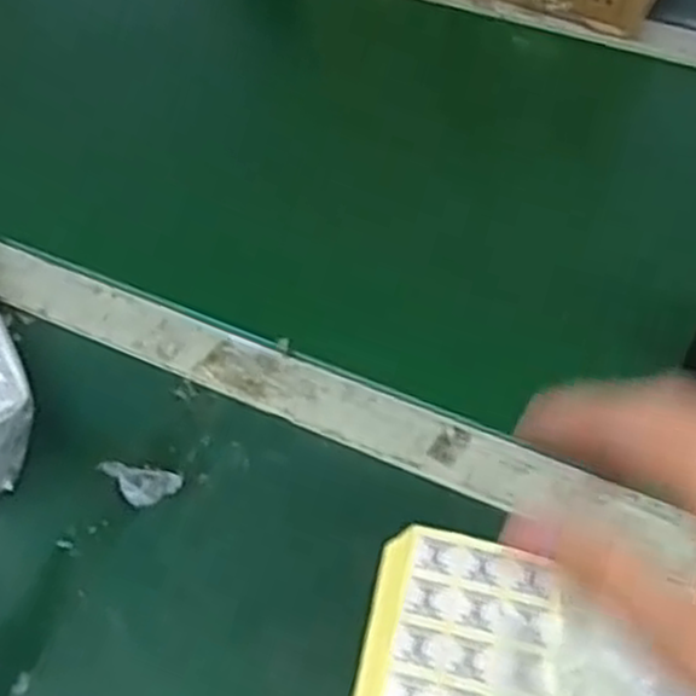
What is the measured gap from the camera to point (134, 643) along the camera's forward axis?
43.3 cm

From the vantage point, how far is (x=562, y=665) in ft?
1.29

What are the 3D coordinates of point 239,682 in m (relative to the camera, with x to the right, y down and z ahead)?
(-0.048, 0.147, 0.430)

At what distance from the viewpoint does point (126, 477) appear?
0.48 meters

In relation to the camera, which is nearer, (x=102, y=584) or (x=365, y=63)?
(x=102, y=584)

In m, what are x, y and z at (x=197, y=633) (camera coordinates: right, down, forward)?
(-0.069, 0.130, 0.439)

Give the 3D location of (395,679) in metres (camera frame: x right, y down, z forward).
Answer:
(0.019, 0.132, 0.390)

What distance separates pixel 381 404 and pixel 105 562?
0.542 ft

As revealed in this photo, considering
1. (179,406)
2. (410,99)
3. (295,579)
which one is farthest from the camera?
(410,99)

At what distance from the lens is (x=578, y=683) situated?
1.276ft

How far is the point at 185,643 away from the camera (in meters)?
0.44

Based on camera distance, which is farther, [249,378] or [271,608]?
[249,378]

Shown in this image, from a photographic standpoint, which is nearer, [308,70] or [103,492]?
[103,492]

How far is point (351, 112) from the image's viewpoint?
0.82m

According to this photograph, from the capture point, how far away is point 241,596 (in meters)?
0.45

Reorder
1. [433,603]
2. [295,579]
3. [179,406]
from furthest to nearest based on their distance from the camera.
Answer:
[179,406] → [295,579] → [433,603]

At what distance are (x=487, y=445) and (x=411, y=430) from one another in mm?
40

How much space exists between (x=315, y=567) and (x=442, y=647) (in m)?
0.08

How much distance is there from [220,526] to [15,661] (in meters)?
0.11

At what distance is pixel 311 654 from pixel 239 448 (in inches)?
4.35

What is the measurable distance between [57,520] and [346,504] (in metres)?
0.14

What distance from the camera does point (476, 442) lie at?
50.5 centimetres

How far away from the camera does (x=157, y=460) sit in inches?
19.23
